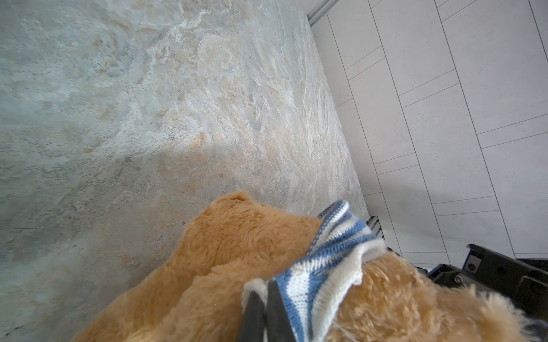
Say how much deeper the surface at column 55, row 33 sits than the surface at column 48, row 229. roughly 3.3 cm
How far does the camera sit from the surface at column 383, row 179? roughly 68.7 cm
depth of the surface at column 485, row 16 roughly 46.6 cm
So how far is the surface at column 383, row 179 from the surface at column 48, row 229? roughly 80.9 cm
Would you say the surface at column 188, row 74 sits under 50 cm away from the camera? yes
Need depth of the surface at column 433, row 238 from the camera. roughly 63.1 cm
